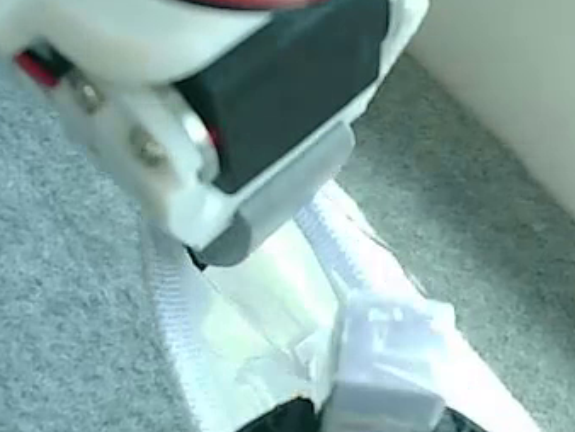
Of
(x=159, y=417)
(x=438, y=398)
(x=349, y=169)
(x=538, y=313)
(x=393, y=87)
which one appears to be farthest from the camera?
(x=393, y=87)

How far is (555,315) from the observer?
1.389 feet

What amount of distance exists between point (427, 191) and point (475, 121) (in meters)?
0.098

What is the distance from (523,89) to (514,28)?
4.0 cm

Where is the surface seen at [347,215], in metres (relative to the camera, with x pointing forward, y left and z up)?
(0.437, -0.034, 0.001)

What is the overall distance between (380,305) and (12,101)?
0.354 m

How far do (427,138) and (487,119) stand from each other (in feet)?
0.200

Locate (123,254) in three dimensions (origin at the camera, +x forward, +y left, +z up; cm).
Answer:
(37.5, 7.7, -1.9)

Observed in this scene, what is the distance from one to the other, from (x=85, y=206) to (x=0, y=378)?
10.4 cm

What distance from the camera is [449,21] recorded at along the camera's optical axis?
55.2 centimetres

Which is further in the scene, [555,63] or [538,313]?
[555,63]

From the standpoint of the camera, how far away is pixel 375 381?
11.2 centimetres

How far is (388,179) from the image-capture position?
0.470 m

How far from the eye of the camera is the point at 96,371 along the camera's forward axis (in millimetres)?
327

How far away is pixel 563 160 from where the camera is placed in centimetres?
49.8

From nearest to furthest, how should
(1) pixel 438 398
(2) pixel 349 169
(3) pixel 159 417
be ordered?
1. (1) pixel 438 398
2. (3) pixel 159 417
3. (2) pixel 349 169

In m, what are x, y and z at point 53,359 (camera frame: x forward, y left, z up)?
(0.326, 0.096, -0.060)

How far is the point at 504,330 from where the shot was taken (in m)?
0.405

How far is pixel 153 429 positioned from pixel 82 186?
0.460 feet

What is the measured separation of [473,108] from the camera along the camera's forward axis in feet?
1.810

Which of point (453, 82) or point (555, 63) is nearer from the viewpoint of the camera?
point (555, 63)

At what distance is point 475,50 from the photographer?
539 millimetres
